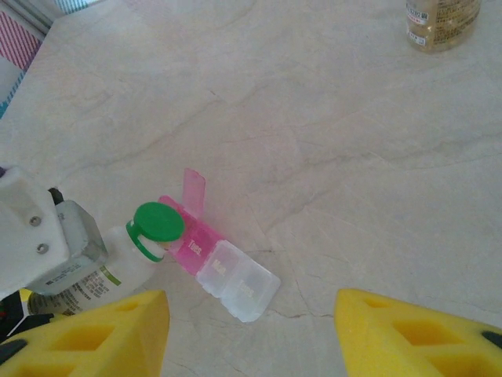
Tell me where the amber bottle is, measured from the fingertips: x, y, z in mm, camera axes x right, y down, z forward. (142, -161, 134)
